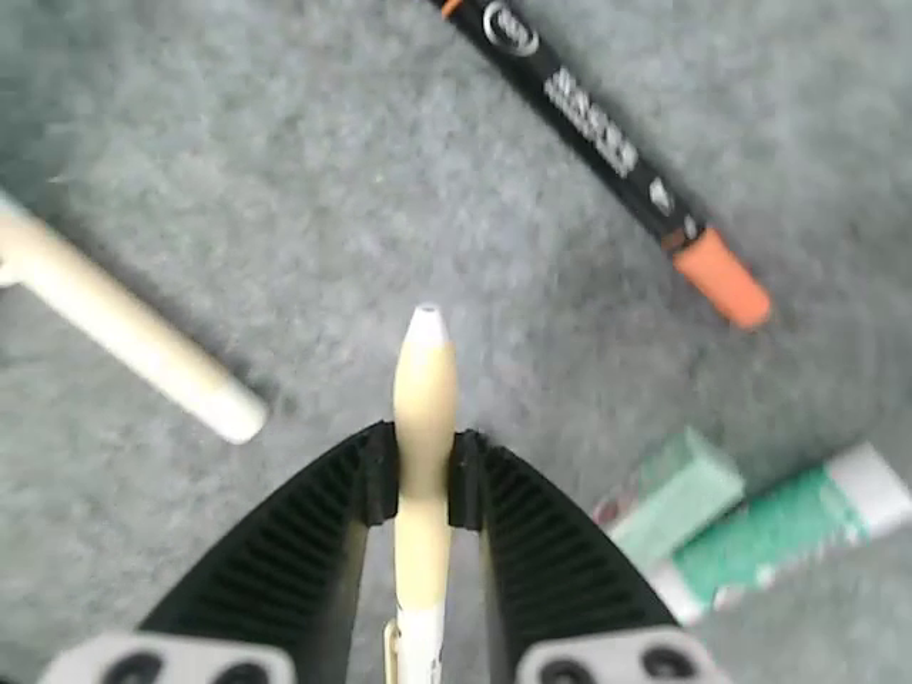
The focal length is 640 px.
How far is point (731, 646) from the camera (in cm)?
21.0
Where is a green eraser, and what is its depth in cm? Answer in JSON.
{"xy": [670, 499], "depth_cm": 16.8}
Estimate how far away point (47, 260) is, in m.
0.14
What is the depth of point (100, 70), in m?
0.14
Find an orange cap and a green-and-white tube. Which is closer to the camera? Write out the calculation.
Orange cap: pixel (724, 280), depth ~ 14.6 cm
Green-and-white tube: pixel (777, 520), depth ~ 17.0 cm
Compare the depths: 14.6 < 17.0
Answer: orange cap
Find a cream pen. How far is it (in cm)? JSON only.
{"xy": [423, 399], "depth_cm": 11.7}
